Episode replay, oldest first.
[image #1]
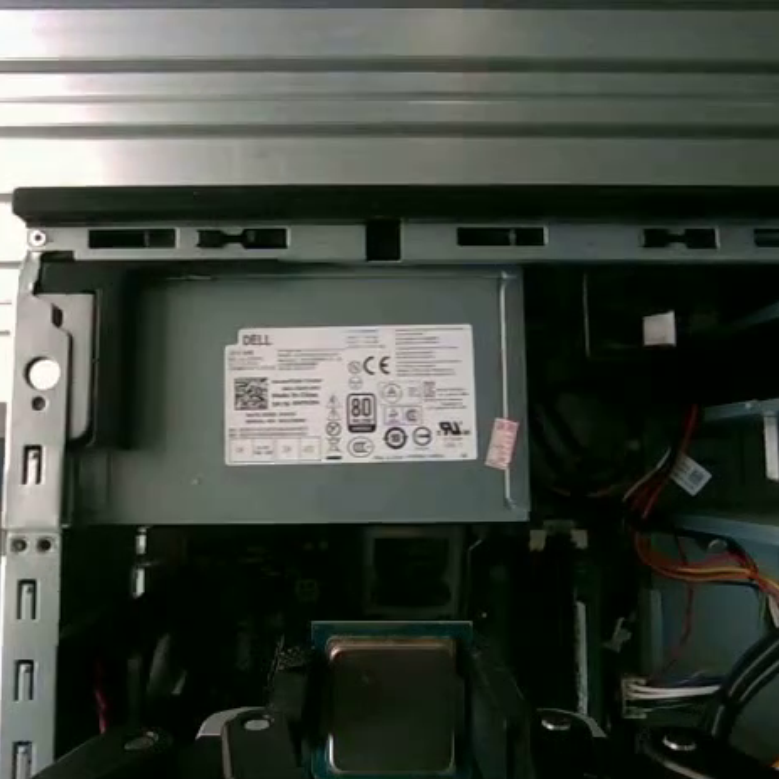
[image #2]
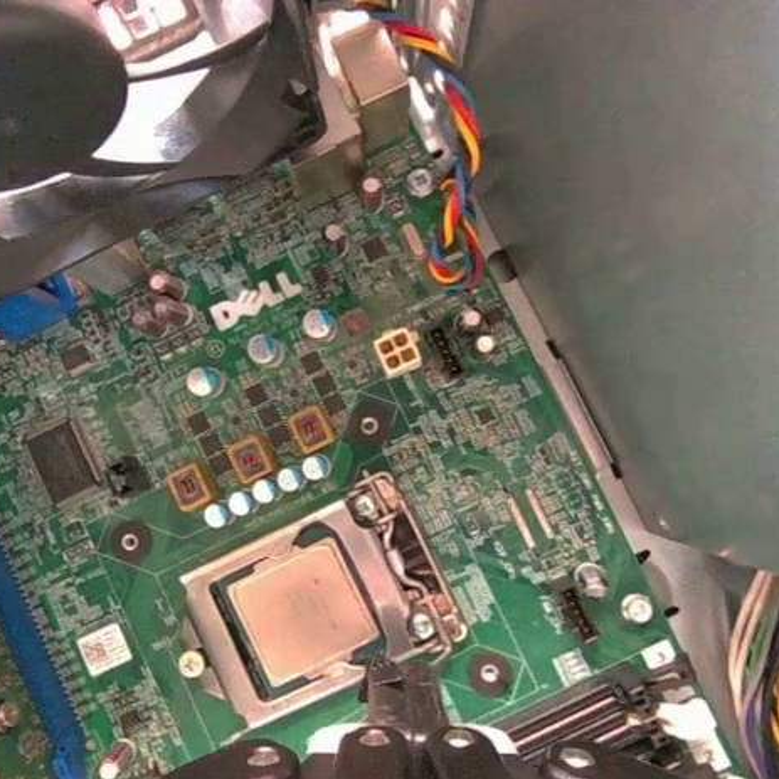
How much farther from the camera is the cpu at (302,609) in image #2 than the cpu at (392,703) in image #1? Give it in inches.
1.2 inches

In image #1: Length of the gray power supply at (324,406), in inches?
4.8 inches

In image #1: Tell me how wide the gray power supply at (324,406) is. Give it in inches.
3.1 inches

